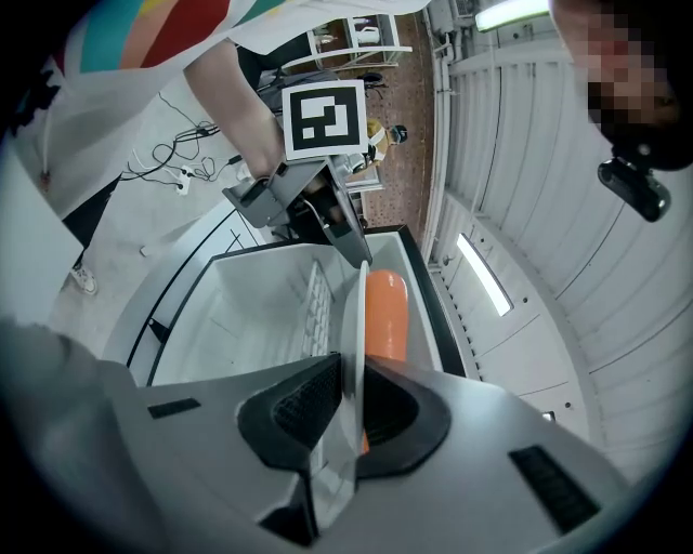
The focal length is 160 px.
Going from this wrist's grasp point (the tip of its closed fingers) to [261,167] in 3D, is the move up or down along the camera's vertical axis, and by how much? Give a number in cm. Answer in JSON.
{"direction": "up", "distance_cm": 15.6}

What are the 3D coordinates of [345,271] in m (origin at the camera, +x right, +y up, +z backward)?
(-0.004, 0.009, -0.323)

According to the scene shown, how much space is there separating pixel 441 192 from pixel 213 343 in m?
3.094

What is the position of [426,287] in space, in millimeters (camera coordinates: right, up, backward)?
(101, -15, -200)

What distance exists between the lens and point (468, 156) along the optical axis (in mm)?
1722

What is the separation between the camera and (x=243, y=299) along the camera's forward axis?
1.254 ft

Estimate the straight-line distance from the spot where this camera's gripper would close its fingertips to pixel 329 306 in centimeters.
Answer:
25.3

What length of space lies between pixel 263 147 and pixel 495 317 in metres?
2.756

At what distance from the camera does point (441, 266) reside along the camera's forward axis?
3.394 metres

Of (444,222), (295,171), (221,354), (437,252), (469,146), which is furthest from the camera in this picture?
(437,252)

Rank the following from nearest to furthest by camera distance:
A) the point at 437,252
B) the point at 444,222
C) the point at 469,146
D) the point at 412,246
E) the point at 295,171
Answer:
the point at 295,171 < the point at 412,246 < the point at 469,146 < the point at 444,222 < the point at 437,252

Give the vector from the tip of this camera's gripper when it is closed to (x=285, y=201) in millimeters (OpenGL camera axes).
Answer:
(-51, 121, -31)

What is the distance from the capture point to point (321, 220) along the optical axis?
154 millimetres

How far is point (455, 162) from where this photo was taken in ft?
6.805

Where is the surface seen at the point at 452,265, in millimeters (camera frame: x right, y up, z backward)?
(2050, 196, -2898)

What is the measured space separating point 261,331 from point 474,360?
328.3cm

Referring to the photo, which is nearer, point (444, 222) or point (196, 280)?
point (196, 280)

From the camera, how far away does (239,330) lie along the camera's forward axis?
14.73 inches

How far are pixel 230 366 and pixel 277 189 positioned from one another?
1.363 ft

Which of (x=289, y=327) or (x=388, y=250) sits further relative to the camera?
(x=289, y=327)

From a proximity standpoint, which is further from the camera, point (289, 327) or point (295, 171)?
point (289, 327)

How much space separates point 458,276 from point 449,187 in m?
1.628

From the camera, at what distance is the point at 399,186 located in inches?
101.59

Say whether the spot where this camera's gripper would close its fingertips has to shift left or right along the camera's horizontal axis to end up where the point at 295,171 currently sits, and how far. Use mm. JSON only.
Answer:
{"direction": "left", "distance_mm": 37}

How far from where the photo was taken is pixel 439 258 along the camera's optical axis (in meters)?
3.407

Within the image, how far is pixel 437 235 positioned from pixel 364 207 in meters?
1.707

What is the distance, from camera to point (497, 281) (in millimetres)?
1332
